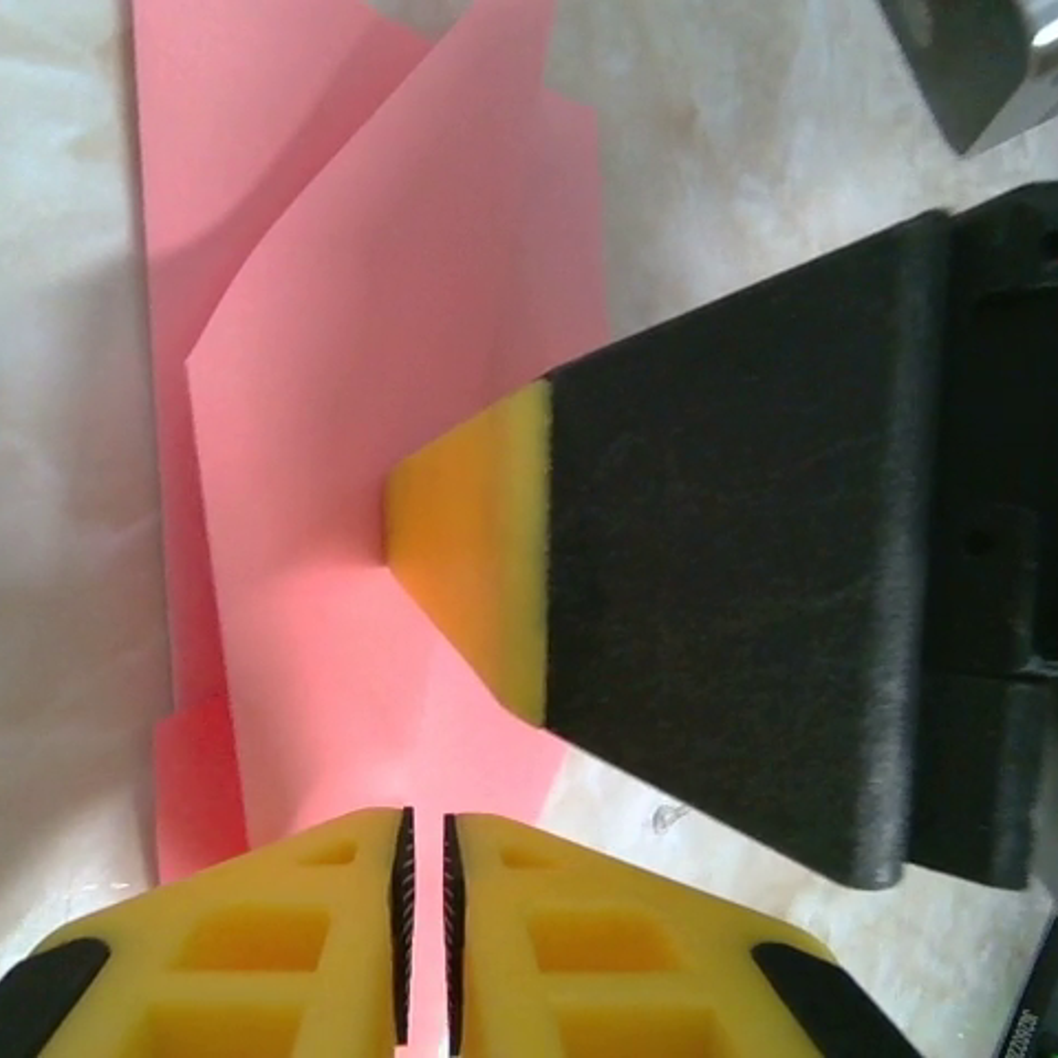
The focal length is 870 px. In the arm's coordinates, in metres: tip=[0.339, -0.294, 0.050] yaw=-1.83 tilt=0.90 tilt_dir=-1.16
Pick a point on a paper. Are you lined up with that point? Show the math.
Paper: at (351, 397)
Where the gripper would land if it went straight down: (259, 798)
Error right in the image ~ 0.014 m
Error up in the image ~ 0.056 m
Image right, in the arm's axes = (cos(yaw), sin(yaw)) = (cos(-1.83), sin(-1.83)) = (-0.256, -0.967)
Image up, in the arm's axes = (-sin(yaw), cos(yaw)) = (0.967, -0.256)
Move = error right * image right + error up * image up = 0.014 * (-0.256, -0.967) + 0.056 * (0.967, -0.256) = (0.051, -0.028) m
Target = tip + move = (0.339, -0.294) + (0.051, -0.028) = (0.390, -0.322) m
Distance to move = sqrt(0.051**2 + (-0.028)**2) = 0.058 m
Lined up (within 0.02 m)? 0.058 >= 0.02, so no
